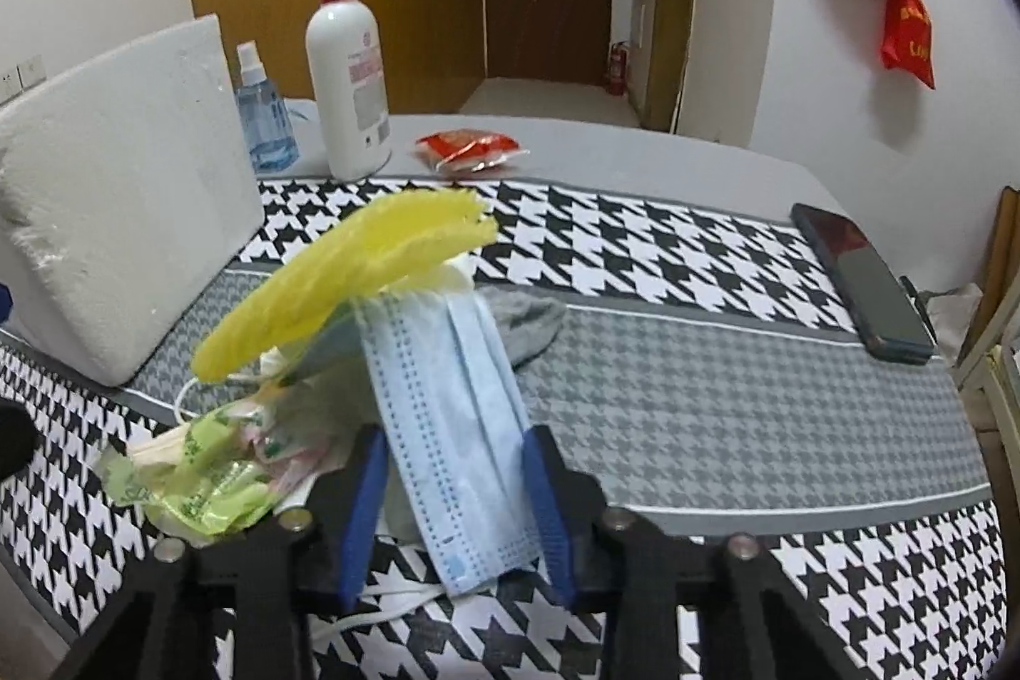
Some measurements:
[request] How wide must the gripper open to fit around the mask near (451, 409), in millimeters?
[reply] roughly 41 millimeters
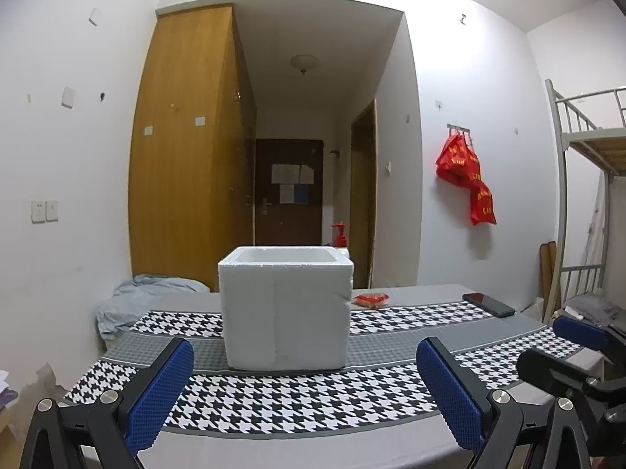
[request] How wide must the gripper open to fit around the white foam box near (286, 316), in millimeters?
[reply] roughly 171 millimeters
